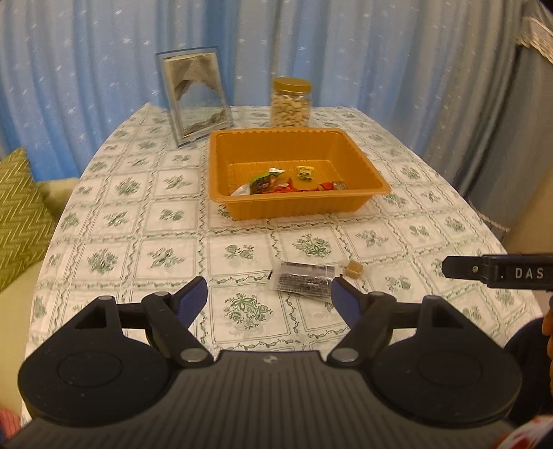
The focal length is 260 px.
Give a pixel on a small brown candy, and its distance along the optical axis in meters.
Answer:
(354, 268), 0.316 meters

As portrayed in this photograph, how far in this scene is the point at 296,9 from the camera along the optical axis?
61.5 cm

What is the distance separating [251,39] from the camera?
2.133 feet

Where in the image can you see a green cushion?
(17,213)

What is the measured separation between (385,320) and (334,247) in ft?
0.934

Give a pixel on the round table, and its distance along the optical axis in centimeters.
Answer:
[114, 213], 37.3 centimeters

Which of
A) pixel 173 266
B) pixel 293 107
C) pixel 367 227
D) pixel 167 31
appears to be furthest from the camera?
pixel 167 31

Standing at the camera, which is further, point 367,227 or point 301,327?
point 367,227

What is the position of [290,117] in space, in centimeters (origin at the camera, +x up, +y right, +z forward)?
(23.4, 4.7, 56.7)

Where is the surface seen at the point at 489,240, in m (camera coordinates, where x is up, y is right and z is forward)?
(-0.043, 0.437, 0.373)

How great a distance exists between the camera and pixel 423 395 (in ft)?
0.129

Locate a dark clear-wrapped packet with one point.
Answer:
(303,281)

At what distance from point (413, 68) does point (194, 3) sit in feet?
2.816

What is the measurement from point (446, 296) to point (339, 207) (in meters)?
0.216

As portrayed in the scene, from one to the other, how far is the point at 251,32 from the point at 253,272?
0.706m

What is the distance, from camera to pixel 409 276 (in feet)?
1.043

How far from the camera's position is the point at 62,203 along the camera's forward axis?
714 millimetres

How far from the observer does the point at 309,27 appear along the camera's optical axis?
0.694 meters

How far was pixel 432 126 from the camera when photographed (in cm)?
107.1

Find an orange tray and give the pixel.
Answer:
(359, 152)

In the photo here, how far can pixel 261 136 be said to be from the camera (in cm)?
47.7

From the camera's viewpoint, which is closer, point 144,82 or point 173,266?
point 173,266
